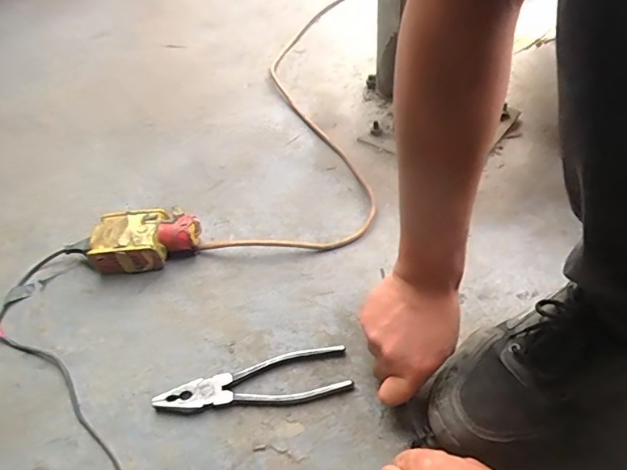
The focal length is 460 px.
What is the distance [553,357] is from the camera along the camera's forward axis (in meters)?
0.360

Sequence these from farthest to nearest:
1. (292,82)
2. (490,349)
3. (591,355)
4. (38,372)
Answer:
(292,82), (38,372), (490,349), (591,355)

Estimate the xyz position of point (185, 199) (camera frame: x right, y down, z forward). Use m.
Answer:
(-0.178, -0.050, 0.636)

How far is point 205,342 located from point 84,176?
1.221 feet

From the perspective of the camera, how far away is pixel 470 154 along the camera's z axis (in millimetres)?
328

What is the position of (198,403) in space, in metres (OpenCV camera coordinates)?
(-0.110, 0.161, 0.438)

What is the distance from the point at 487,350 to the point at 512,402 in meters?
0.049

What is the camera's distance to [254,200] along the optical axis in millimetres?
625

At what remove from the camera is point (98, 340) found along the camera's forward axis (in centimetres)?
50.7

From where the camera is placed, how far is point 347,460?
0.403 metres

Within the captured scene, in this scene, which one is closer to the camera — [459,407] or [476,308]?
[459,407]

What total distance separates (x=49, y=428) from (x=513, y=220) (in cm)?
55.1

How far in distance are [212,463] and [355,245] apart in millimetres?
279

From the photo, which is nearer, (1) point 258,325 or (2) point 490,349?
(2) point 490,349

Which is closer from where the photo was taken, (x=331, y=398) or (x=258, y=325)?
(x=331, y=398)

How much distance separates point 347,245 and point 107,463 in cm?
33.2

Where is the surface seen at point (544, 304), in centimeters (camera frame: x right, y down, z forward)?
(19.0, 5.8, 37.9)

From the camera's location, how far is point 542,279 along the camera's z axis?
1.640ft

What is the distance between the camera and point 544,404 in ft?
1.182

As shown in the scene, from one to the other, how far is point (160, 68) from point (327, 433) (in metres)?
0.795

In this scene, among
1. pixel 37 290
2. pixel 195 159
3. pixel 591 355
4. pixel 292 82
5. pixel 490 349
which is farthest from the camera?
pixel 292 82

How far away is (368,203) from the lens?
601 mm

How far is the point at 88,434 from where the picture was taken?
1.442ft
